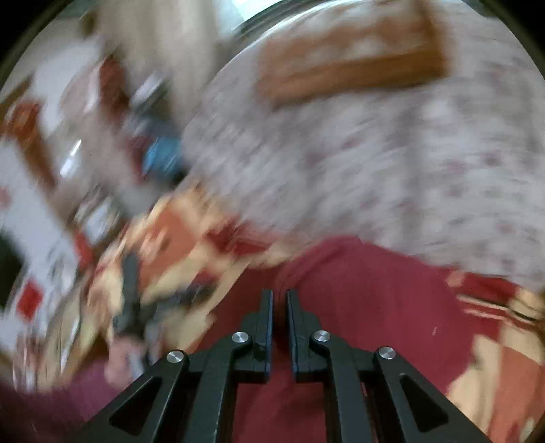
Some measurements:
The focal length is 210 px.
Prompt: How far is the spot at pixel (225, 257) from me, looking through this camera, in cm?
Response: 52.5 cm

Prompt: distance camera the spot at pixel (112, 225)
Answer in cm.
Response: 107.7 cm

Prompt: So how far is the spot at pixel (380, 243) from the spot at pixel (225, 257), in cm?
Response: 36.9 cm

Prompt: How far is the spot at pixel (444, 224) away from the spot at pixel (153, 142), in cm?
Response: 110.3 cm

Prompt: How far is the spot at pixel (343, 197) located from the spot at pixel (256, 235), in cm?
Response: 24.6 cm

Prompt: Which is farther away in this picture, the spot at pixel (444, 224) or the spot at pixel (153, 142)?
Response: the spot at pixel (153, 142)

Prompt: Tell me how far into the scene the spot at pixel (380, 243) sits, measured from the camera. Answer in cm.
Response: 32.3 cm

